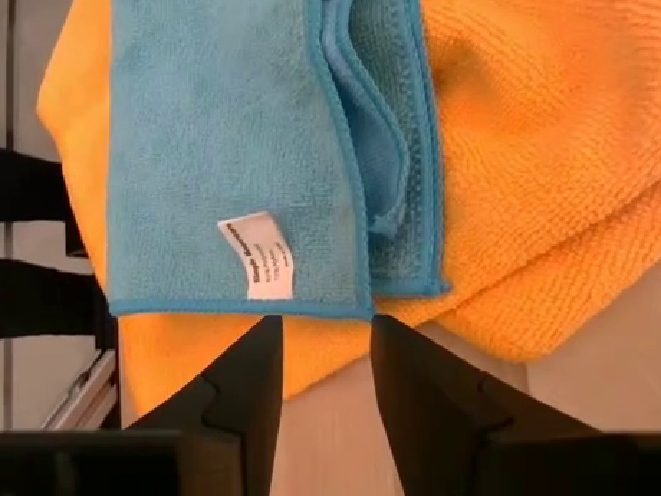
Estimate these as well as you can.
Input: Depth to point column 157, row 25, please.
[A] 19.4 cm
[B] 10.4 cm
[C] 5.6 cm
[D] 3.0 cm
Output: A
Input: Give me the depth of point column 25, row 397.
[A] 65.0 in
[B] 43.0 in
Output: A
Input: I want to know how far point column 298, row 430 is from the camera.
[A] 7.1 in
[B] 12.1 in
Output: A
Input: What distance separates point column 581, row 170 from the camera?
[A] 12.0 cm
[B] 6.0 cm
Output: A
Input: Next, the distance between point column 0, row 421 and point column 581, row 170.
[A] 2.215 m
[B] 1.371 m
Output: A
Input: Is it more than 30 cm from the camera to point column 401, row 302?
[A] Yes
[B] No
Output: B
